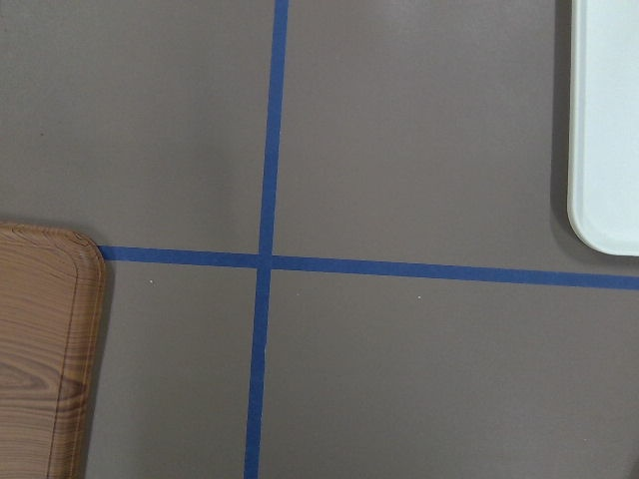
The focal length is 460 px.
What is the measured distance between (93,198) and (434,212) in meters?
0.245

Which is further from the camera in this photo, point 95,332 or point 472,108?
point 472,108

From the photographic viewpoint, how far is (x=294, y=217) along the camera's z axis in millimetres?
334

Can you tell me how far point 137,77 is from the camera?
0.335m

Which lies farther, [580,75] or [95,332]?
[580,75]

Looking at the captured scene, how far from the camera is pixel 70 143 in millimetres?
330

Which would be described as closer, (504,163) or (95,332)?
(95,332)

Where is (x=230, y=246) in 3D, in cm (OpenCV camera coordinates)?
(-6.4, 0.3, 33.1)

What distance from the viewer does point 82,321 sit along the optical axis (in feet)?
1.028

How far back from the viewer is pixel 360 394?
1.080ft

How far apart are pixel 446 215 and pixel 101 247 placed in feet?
0.813

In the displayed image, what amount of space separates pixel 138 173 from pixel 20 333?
0.132 metres

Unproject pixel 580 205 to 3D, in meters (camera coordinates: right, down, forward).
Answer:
(0.190, -0.027, 0.338)

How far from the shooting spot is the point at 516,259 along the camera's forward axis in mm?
339

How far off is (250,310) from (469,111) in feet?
0.712

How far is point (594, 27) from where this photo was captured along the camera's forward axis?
348 millimetres

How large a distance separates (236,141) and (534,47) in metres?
0.234

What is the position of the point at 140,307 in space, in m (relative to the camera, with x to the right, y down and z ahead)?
(-0.126, 0.046, 0.326)

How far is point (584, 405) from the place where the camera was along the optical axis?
335mm

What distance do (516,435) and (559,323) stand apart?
0.086 meters

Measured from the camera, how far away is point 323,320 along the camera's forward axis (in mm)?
331
